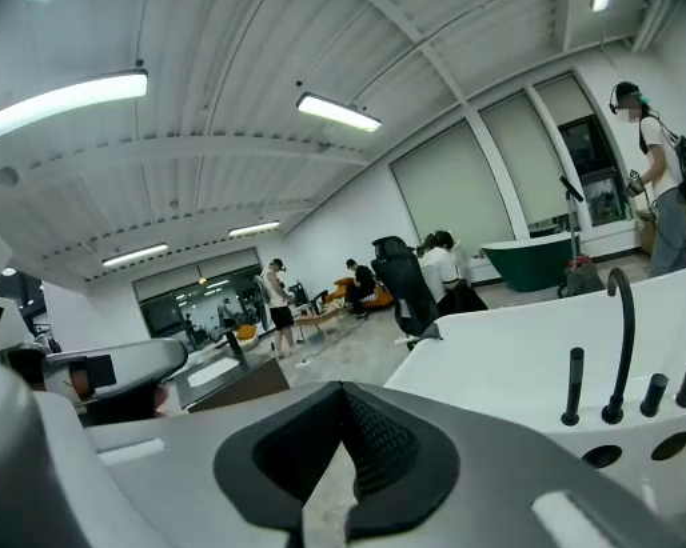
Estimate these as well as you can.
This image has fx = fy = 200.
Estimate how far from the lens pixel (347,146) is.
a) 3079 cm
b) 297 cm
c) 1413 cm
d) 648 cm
b

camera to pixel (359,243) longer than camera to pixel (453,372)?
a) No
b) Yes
b

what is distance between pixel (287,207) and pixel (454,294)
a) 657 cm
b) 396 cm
b

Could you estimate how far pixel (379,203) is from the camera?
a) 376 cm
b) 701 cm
a

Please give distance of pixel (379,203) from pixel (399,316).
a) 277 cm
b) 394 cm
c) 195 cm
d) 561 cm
a

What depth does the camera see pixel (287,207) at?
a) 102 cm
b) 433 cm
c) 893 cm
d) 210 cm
b

